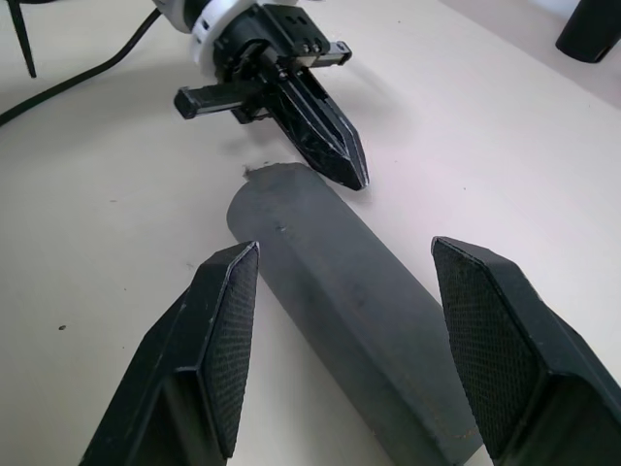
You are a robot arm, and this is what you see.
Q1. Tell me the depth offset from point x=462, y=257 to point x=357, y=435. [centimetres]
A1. It's 7.5 cm farther away.

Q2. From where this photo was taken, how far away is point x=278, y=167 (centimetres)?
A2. Approximately 20.9 cm.

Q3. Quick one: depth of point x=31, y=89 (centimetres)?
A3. The camera is 26.4 cm from point x=31, y=89.

